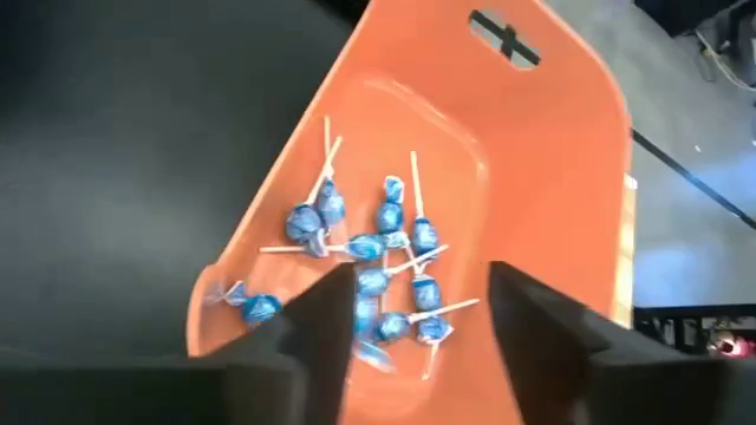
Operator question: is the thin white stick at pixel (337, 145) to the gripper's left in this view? Yes.
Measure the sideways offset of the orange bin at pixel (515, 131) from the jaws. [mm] Right by 95 millimetres.
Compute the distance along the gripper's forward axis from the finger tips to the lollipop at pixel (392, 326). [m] 0.110 metres.
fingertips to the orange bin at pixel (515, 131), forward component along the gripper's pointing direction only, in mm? 215 millimetres.
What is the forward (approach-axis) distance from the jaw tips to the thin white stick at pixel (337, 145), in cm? 18.0 centimetres.
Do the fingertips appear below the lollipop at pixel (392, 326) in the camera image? No.
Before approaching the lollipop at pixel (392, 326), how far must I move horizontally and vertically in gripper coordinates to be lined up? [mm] Left by 5 millimetres, down by 99 millimetres.
